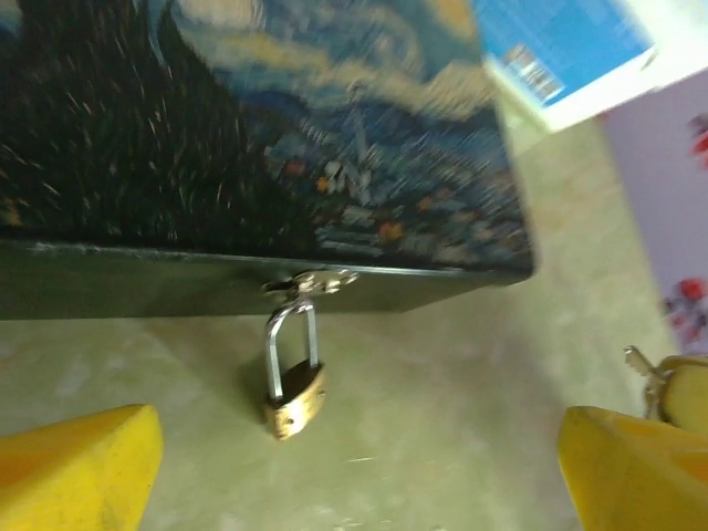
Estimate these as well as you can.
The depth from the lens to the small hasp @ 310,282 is 13.9 cm.
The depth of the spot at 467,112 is 20.9 cm.
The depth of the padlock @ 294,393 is 17.8 cm.
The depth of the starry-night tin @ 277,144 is 13.3 cm.
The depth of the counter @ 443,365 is 27.3 cm.
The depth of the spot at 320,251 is 13.2 cm.
